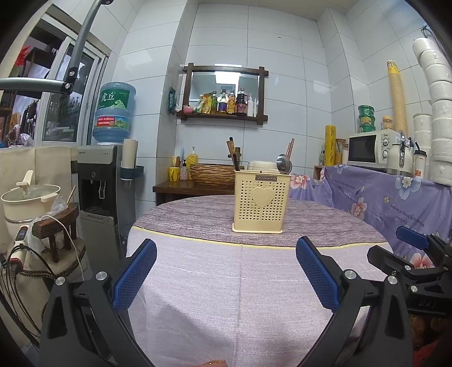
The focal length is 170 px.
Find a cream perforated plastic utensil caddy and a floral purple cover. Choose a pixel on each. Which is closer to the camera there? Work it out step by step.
Cream perforated plastic utensil caddy: at (261, 195), depth ≈ 40.6 cm
Floral purple cover: at (344, 189), depth ≈ 97.5 cm
Depths: 40.6 < 97.5
Closer: cream perforated plastic utensil caddy
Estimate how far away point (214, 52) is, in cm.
127.4
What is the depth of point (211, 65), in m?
1.30
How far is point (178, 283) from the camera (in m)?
0.22
